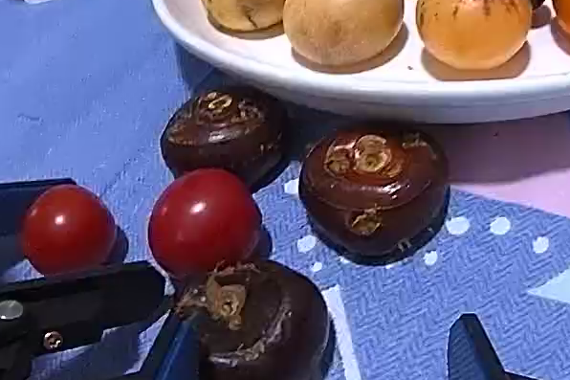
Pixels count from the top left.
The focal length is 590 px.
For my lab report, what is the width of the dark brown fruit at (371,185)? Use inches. Maybe 1.6 inches.
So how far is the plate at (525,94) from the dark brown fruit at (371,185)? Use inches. I'd say 1.9 inches.
